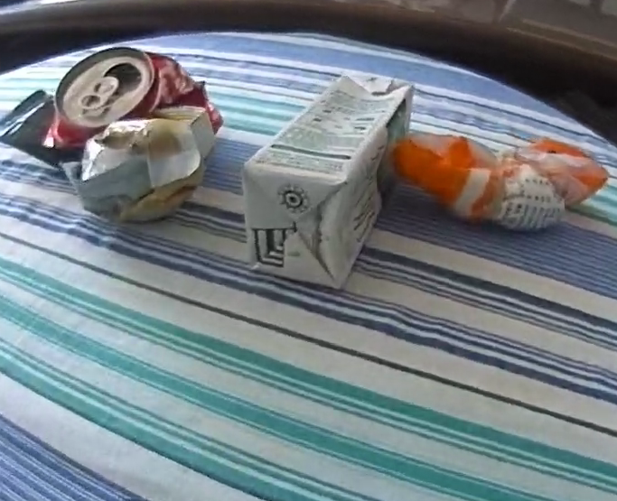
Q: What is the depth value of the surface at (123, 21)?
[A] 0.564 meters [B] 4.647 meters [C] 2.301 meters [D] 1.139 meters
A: [A] 0.564 meters
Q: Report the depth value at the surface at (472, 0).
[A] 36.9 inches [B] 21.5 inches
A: [B] 21.5 inches
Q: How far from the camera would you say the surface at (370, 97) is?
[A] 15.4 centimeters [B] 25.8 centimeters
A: [B] 25.8 centimeters
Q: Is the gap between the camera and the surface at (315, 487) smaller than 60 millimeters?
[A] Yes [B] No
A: [B] No
